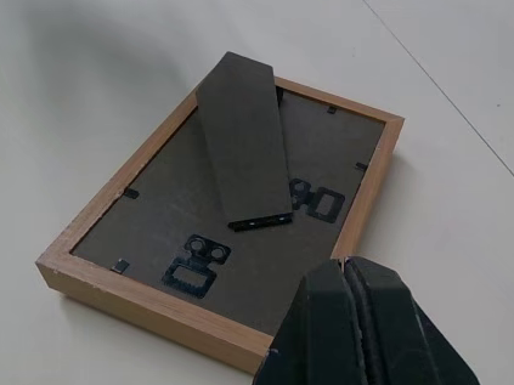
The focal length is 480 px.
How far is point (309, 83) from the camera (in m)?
0.320
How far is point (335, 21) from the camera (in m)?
0.371
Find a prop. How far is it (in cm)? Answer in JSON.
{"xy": [246, 142], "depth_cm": 23.8}
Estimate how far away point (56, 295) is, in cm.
21.0
